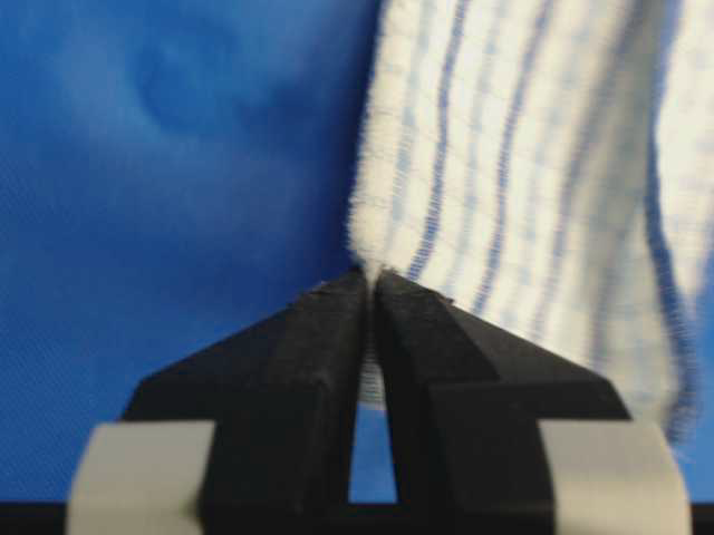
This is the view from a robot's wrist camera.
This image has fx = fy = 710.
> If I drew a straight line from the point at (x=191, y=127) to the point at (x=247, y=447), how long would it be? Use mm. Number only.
148
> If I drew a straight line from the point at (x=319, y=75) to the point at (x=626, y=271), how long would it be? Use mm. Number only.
115
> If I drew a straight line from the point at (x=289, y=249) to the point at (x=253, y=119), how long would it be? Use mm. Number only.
39
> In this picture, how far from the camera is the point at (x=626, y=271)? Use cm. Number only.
23
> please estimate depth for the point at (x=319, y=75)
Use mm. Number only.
207
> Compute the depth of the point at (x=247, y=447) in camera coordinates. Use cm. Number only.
7
